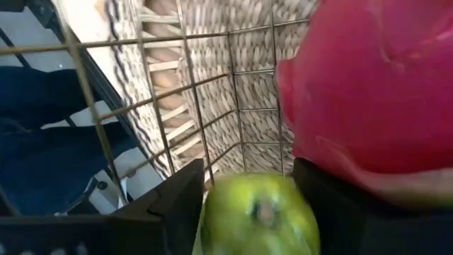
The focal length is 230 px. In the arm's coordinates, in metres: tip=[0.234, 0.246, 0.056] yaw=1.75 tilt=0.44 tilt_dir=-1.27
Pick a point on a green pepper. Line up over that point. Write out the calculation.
Green pepper: at (258, 212)
Going straight down, the gripper lands at: (253, 166)
Error right in the picture ~ 0.014 m
Error up in the picture ~ 0.007 m (as if seen from straight overhead; perspective puts the point's pixel below the landing spot)
Picture right, in the arm's axes = (cos(yaw), sin(yaw)) = (cos(1.75), sin(1.75)) = (-0.178, 0.984)
Picture up, in the arm's axes = (-sin(yaw), cos(yaw)) = (-0.984, -0.178)
Move = error right * picture right + error up * picture up = 0.014 * (-0.178, 0.984) + 0.007 * (-0.984, -0.178) = (-0.009, 0.013) m
New position = tip + move = (0.234, 0.246) + (-0.009, 0.013) = (0.225, 0.259) m
Length of the move = sqrt((-0.009)**2 + 0.013**2) = 0.016 m
Lined up already (within 0.02 m)? 0.016 < 0.02, so yes
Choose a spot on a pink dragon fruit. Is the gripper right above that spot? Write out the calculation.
Pink dragon fruit: at (361, 92)
Going straight down, the gripper lands at: (253, 166)
Error right in the picture ~ 0.036 m
Error up in the picture ~ 0.044 m
Picture right, in the arm's axes = (cos(yaw), sin(yaw)) = (cos(1.75), sin(1.75)) = (-0.178, 0.984)
Picture up, in the arm's axes = (-sin(yaw), cos(yaw)) = (-0.984, -0.178)
Move = error right * picture right + error up * picture up = 0.036 * (-0.178, 0.984) + 0.044 * (-0.984, -0.178) = (-0.050, 0.028) m
New position = tip + move = (0.234, 0.246) + (-0.050, 0.028) = (0.184, 0.274) m
Length of the move = sqrt((-0.050)**2 + 0.028**2) = 0.057 m
Lined up (within 0.02 m)? 0.057 >= 0.02, so no
